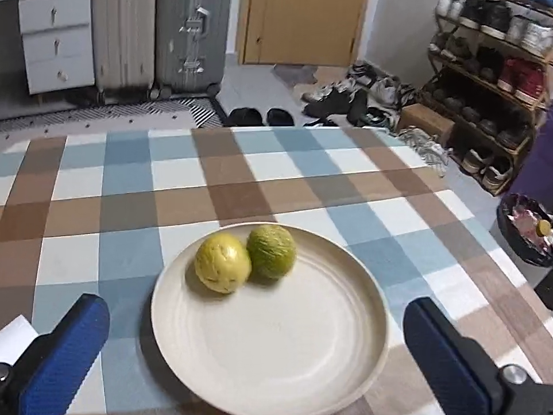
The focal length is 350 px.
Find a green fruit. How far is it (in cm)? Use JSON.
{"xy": [272, 250], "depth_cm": 30.3}
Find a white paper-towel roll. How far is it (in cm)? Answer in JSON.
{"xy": [4, 349], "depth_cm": 18.9}
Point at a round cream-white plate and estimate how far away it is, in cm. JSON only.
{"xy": [294, 349], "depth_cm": 27.1}
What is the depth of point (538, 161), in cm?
107.3
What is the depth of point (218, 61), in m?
1.657
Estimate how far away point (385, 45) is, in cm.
224.4
